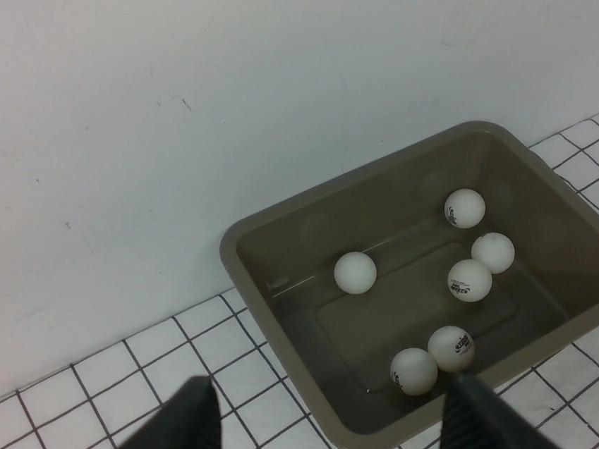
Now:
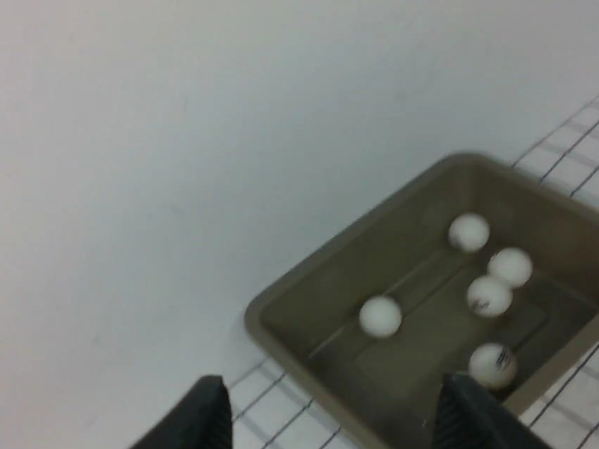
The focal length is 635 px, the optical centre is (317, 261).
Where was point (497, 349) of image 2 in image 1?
[460, 333]
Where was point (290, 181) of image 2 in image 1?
[304, 107]
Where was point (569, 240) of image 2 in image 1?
[558, 240]
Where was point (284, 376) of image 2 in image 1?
[245, 310]
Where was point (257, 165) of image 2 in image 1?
[277, 81]
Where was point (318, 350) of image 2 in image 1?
[285, 292]
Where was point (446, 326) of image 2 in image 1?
[417, 294]
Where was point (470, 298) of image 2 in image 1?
[452, 278]
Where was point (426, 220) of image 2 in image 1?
[425, 185]
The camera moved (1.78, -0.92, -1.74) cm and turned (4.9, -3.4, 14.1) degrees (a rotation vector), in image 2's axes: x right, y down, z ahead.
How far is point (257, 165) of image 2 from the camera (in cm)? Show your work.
Same point in image 1: (277, 81)
Lens distortion: small
Corrected for the turn = (277, 81) rotated by (-4.9, 3.4, -14.1) degrees = (280, 149)
Parallax in x = 280 - 257 = 23 px
Pixels from centre = 280 - 317 = -37 px
Depth = (focal length * move right - pixels from centre * move ahead) / parallax = (635 * 1.78 - (-37) * (-1.74)) / 23 = (1130.3 - 64.38) / 23 = 1065.92 / 23 = 46.3 cm
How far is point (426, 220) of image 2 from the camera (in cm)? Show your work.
Same point in image 1: (425, 185)
Lens distortion: small
Corrected for the turn = (425, 185) rotated by (-4.9, 3.4, -14.1) degrees = (447, 210)
Parallax in x = 447 - 426 = 21 px
Pixels from centre = 447 - 317 = 130 px
Depth = (focal length * move right - pixels from centre * move ahead) / parallax = (635 * 1.78 - 130 * (-1.74)) / 21 = (1130.3 - (-226.2)) / 21 = 1356.5 / 21 = 64.6 cm
